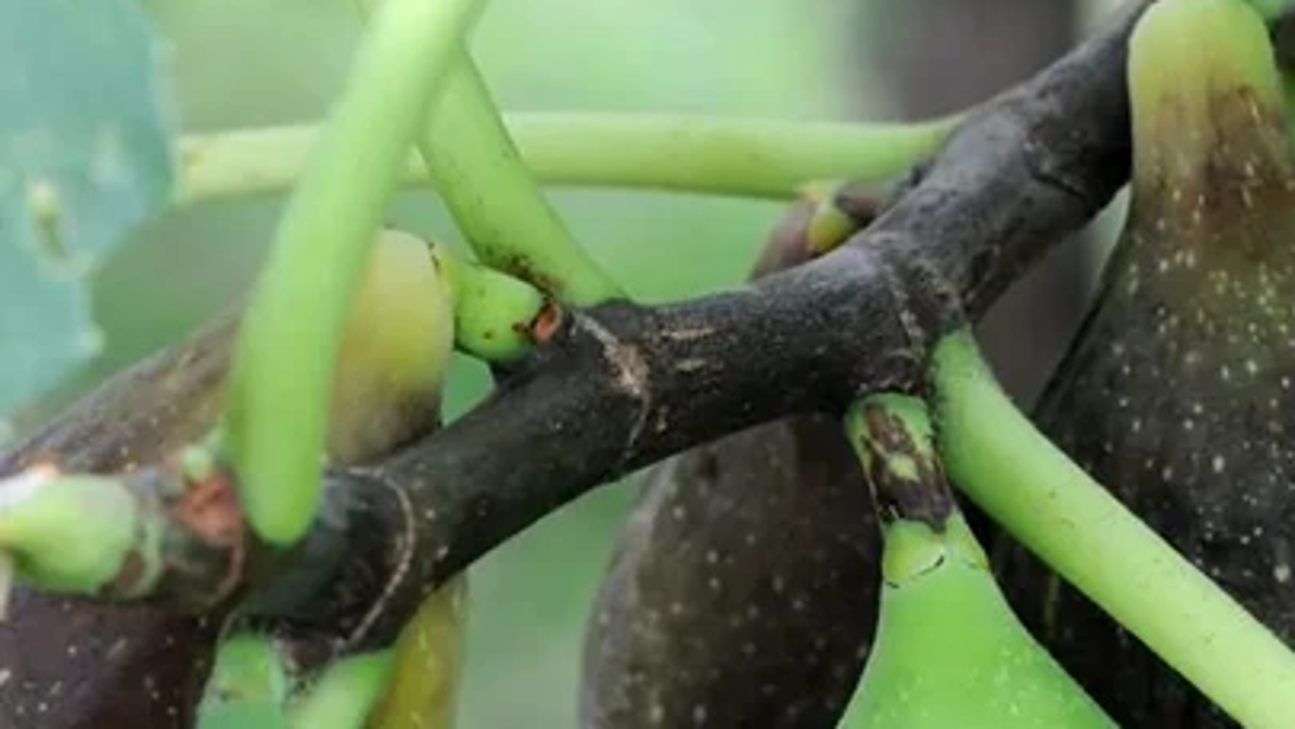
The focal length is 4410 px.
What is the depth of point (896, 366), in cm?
31.2
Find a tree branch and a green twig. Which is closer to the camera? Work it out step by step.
Tree branch: pixel (698, 359), depth ≈ 30.2 cm
Green twig: pixel (605, 151), depth ≈ 36.5 cm
Depths: 30.2 < 36.5
Closer: tree branch
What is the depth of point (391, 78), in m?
0.267
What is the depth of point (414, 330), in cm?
30.1
